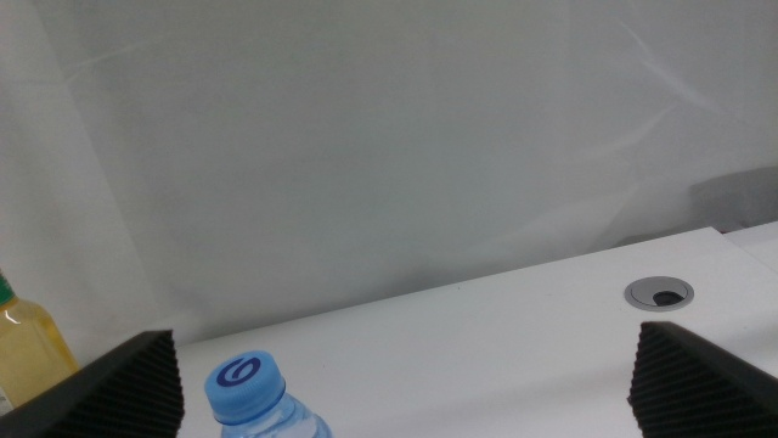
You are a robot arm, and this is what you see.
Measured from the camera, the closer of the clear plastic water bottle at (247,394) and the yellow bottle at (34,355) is the clear plastic water bottle.
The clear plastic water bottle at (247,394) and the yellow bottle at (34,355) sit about 33.5 centimeters from each other.
